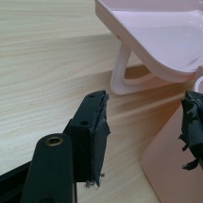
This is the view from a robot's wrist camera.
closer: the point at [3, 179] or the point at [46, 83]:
the point at [3, 179]
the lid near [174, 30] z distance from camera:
266 mm
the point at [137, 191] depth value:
214 mm
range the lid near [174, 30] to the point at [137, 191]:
207 mm
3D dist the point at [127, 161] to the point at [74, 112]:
86 mm
